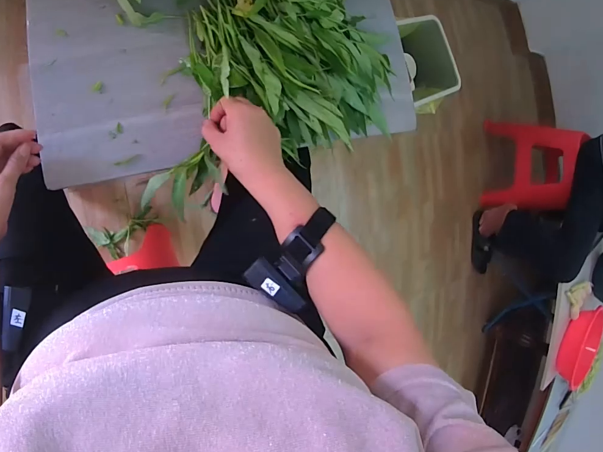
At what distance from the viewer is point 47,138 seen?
1.164 feet

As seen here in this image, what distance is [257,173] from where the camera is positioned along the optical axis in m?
0.377

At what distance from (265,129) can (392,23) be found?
35.3cm

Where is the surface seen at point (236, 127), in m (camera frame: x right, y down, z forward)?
(-0.067, -0.105, 0.383)

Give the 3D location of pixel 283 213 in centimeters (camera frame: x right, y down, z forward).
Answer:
(-1.8, -1.3, 37.1)

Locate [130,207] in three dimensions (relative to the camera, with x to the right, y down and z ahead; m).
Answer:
(-0.407, -0.043, 0.836)

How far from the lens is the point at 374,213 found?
1228 millimetres

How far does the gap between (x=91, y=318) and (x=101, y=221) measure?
0.645m

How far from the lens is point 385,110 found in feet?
1.871

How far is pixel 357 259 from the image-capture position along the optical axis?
35.5 centimetres

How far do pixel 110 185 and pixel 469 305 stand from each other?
1.535 meters

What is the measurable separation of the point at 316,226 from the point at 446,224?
119.1cm

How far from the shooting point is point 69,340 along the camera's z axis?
23.2 cm

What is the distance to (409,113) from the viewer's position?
592 mm

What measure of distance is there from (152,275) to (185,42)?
0.998ft

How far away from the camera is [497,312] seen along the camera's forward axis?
5.653 feet

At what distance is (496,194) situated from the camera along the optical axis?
145.8 cm

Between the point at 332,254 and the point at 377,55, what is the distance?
0.291 meters
